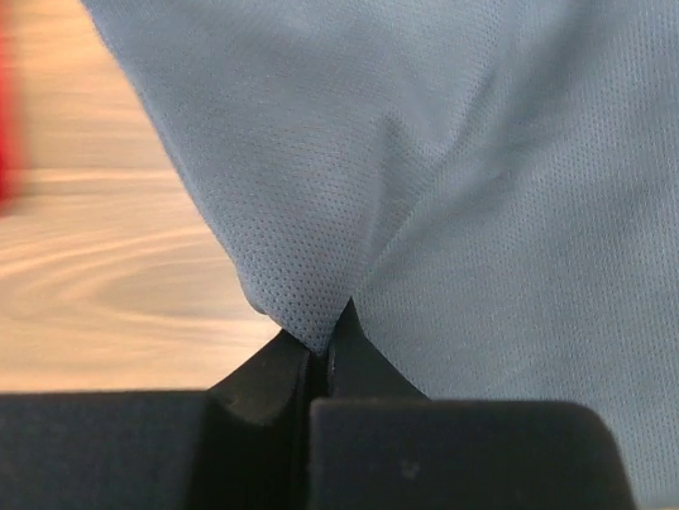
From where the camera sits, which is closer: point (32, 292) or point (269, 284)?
point (269, 284)

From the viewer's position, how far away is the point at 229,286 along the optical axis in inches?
7.41

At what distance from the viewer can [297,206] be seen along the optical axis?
0.11 metres

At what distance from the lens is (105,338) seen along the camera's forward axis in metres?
0.20

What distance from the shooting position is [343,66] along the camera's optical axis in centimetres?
14.3

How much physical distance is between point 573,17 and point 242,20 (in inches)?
3.87

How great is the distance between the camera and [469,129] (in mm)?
151

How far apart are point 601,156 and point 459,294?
0.06 m

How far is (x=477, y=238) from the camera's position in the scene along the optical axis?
0.516ft

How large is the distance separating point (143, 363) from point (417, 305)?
0.383 ft

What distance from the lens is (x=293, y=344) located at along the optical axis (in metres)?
0.10

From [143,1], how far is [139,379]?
142 mm

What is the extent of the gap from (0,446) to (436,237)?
0.14m

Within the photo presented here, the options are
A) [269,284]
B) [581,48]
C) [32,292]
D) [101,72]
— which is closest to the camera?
[269,284]

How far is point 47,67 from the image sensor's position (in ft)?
0.59

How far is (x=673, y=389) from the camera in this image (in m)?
0.16

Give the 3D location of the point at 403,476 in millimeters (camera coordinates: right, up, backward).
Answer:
(4, -13, -30)

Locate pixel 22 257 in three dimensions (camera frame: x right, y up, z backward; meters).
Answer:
(-0.129, -0.001, -0.202)

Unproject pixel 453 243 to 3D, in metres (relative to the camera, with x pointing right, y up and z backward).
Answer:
(0.037, 0.004, -0.158)

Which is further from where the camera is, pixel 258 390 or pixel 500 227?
pixel 500 227

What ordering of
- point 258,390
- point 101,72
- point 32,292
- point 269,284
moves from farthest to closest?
1. point 32,292
2. point 101,72
3. point 269,284
4. point 258,390

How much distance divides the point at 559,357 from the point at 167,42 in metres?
0.16

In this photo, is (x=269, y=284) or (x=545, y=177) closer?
(x=269, y=284)
